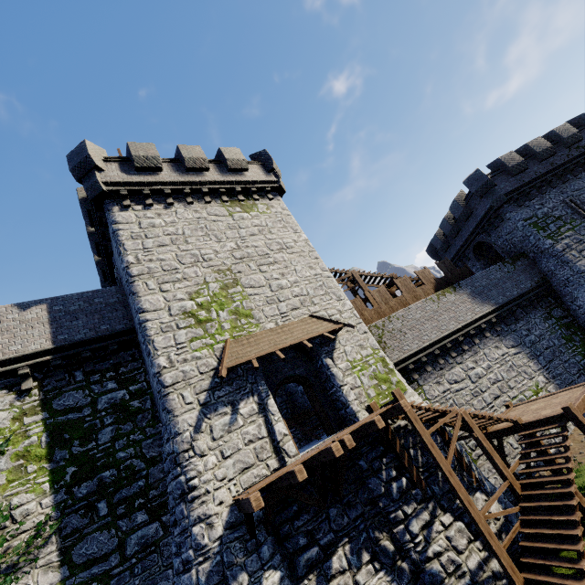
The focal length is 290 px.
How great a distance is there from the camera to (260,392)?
10922mm

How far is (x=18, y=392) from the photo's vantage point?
36.3 ft

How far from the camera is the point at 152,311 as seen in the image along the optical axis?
1151 centimetres

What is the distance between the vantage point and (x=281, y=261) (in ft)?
50.7

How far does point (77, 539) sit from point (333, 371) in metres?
10.2

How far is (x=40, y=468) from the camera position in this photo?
10062mm

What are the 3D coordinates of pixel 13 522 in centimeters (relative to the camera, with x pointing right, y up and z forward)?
(-874, -720, 916)

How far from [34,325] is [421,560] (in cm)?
1664

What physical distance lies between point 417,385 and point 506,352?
6633 mm

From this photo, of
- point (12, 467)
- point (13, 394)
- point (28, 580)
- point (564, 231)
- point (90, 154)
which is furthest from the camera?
point (564, 231)

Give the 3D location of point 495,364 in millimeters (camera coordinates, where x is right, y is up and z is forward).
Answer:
(12255, -4324, 17625)

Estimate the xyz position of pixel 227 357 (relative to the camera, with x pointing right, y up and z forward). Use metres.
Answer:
(-2.42, -2.42, 10.85)

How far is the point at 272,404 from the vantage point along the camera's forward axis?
10758 mm

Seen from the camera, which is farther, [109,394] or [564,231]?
[564,231]

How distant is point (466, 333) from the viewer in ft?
60.3

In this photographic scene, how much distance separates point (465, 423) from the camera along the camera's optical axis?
11141mm

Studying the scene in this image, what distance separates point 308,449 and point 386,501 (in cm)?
316

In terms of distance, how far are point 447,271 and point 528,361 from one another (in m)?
7.31

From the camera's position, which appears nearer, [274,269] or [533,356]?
[274,269]

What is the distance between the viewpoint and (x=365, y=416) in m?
11.6

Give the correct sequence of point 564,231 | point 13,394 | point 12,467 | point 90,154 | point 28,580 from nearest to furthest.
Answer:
point 28,580 → point 12,467 → point 13,394 → point 90,154 → point 564,231

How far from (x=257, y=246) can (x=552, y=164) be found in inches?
921

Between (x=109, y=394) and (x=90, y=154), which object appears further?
(x=90, y=154)
